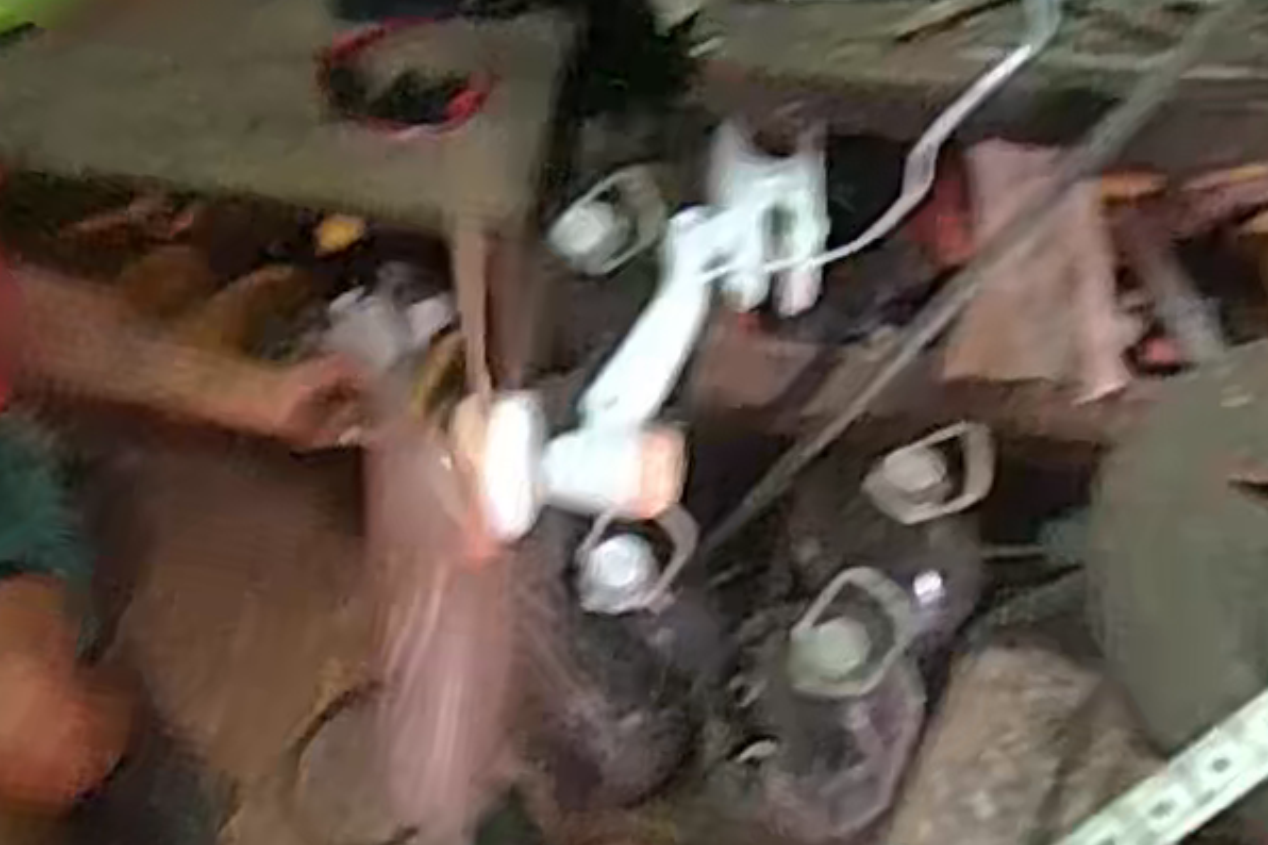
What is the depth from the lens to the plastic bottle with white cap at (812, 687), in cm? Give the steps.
Opposite edges: (878, 568), (793, 838)
True size parallel to the image plane ~ 22.3 cm
Apparent size = sqrt((878 - 793)**2 + (838 - 568)**2) = 283 px
Focal length ~ 1540 px
Depth = focal length * true size / apparent size = 1540 * 22.3 / 283 = 121.3 cm
